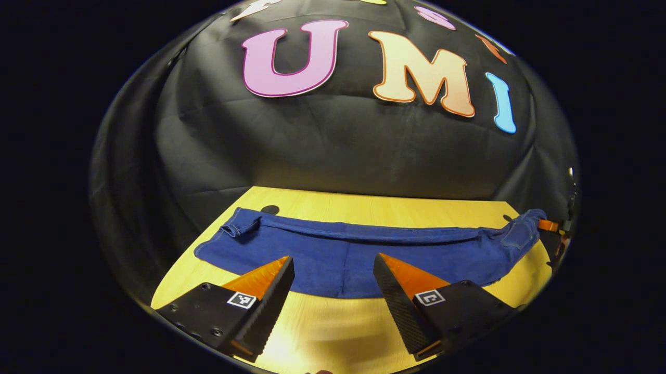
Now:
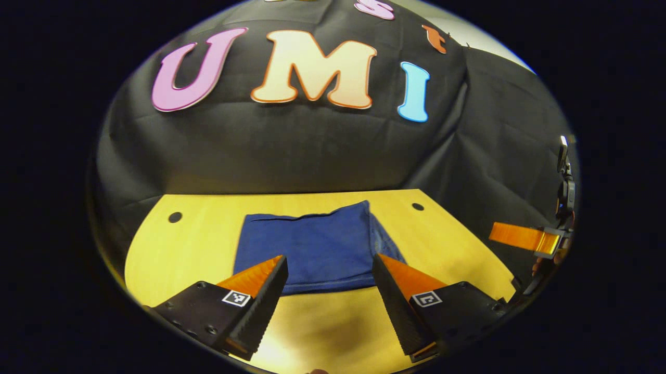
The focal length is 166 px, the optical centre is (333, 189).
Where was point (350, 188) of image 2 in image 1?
[454, 197]
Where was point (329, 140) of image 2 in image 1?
[444, 144]
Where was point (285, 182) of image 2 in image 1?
[397, 184]
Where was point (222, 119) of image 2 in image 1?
[340, 110]
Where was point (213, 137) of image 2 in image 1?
[326, 128]
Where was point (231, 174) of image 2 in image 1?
[341, 171]
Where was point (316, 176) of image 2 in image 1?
[427, 181]
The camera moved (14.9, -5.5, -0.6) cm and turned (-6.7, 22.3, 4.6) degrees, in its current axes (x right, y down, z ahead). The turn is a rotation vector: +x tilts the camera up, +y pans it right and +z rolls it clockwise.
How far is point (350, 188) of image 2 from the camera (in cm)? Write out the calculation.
Same point in image 1: (454, 197)
Lens distortion: too large to triangulate
Estimated depth ~ 60.3 cm
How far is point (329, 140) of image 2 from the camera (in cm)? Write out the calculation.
Same point in image 1: (444, 144)
Lens distortion: too large to triangulate
Estimated depth ~ 46.0 cm
